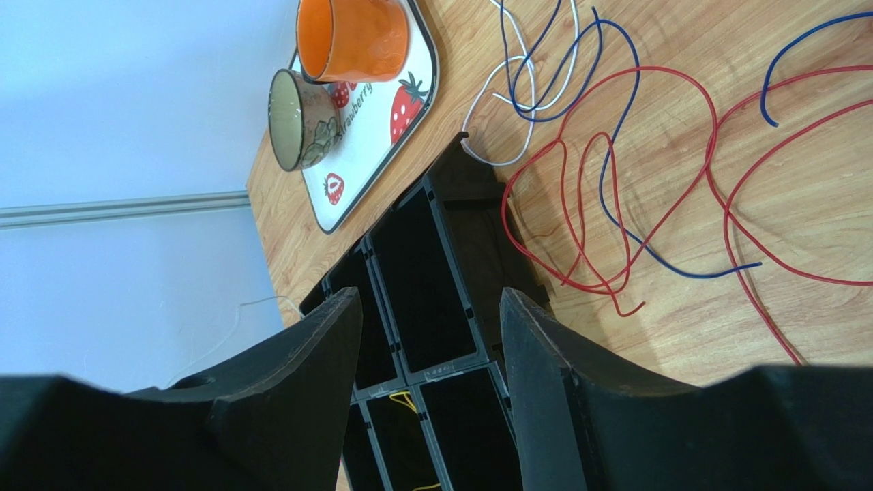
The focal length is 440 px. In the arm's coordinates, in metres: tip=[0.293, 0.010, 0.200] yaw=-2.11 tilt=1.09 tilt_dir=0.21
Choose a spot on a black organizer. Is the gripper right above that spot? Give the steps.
Black organizer: at (432, 264)
Going straight down, the gripper lands at: (683, 237)
Error right in the picture ≈ -0.222 m
Error up in the picture ≈ -0.052 m
Picture right, in the arm's axes = (cos(yaw), sin(yaw)) = (cos(-2.11), sin(-2.11)) = (-0.513, -0.858)
Picture up, in the arm's axes = (-sin(yaw), cos(yaw)) = (0.858, -0.513)
Move = error right · picture right + error up · picture up = -0.222 · (-0.513, -0.858) + (-0.052) · (0.858, -0.513) = (0.069, 0.217) m
New position = tip + move = (0.293, 0.010) + (0.069, 0.217) = (0.362, 0.227) m
Distance to move = √(0.069² + 0.217²) = 0.228 m
Lined up (within 0.02 m)? 0.228 ≥ 0.02, so no
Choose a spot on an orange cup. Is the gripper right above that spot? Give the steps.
Orange cup: at (352, 31)
Going straight down, the gripper lands at: (683, 237)
Error right in the picture ≈ -0.266 m
Error up in the picture ≈ 0.164 m
Picture right, in the arm's axes = (cos(yaw), sin(yaw)) = (cos(-2.11), sin(-2.11)) = (-0.513, -0.858)
Picture up, in the arm's axes = (-sin(yaw), cos(yaw)) = (0.858, -0.513)
Move = error right · picture right + error up · picture up = -0.266 · (-0.513, -0.858) + 0.164 · (0.858, -0.513) = (0.277, 0.144) m
New position = tip + move = (0.293, 0.010) + (0.277, 0.144) = (0.570, 0.154) m
Distance to move = √(0.277² + 0.144²) = 0.312 m
Lined up (within 0.02 m)? 0.312 ≥ 0.02, so no
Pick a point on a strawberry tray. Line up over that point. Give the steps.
Strawberry tray: at (383, 106)
Going straight down, the gripper lands at: (683, 237)
Error right in the picture ≈ -0.329 m
Error up in the picture ≈ 0.110 m
Picture right, in the arm's axes = (cos(yaw), sin(yaw)) = (cos(-2.11), sin(-2.11)) = (-0.513, -0.858)
Picture up, in the arm's axes = (-sin(yaw), cos(yaw)) = (0.858, -0.513)
Move = error right · picture right + error up · picture up = -0.329 · (-0.513, -0.858) + 0.110 · (0.858, -0.513) = (0.263, 0.226) m
New position = tip + move = (0.293, 0.010) + (0.263, 0.226) = (0.556, 0.236) m
Distance to move = √(0.263² + 0.226²) = 0.347 m
Lined up before the move (within 0.02 m)? 0.347 ≥ 0.02, so no
